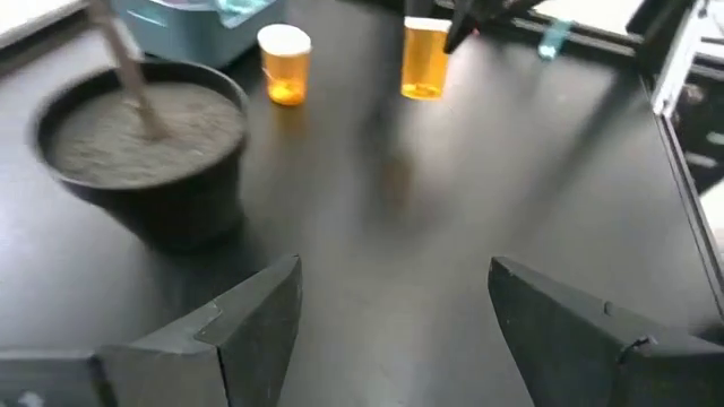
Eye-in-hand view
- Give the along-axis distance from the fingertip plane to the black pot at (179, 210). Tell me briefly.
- Roughly 114 millimeters ahead of the tips.
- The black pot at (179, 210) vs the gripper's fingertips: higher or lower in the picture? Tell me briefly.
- The black pot at (179, 210) is higher in the picture.
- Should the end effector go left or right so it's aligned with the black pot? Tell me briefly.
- Left, as far as I can tell.
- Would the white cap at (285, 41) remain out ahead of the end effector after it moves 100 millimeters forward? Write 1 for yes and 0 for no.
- 1
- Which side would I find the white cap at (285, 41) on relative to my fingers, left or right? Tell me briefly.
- For the white cap at (285, 41), it's left.
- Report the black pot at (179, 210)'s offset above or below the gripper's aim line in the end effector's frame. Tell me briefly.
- Go 24 millimeters down.
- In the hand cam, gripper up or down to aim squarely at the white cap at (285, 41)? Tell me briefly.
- Looks like up.
